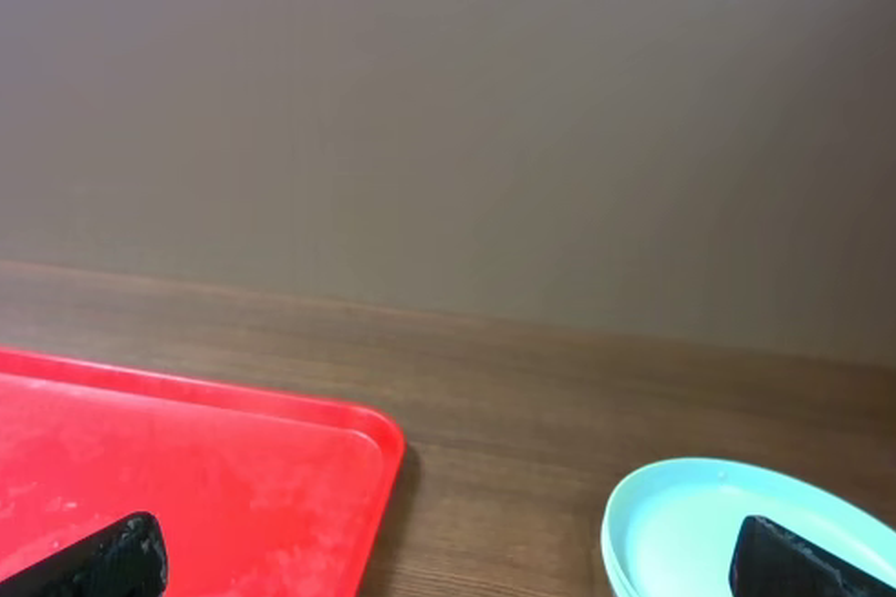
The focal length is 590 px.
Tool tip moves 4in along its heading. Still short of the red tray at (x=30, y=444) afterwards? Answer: yep
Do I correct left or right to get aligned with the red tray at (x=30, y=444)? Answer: left
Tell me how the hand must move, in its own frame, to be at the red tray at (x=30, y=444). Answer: left 10.7in, down 6.1in and forward 9.4in
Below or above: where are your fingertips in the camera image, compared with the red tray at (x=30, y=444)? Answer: below
